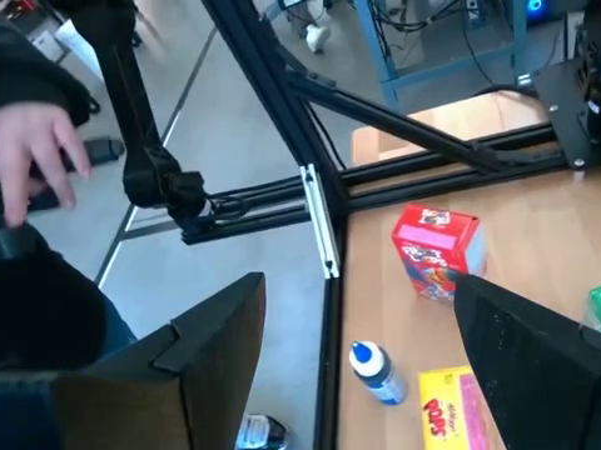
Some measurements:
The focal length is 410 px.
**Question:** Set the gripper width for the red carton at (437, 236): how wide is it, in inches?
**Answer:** 3.5

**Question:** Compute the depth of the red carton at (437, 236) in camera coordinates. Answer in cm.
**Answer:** 37.2

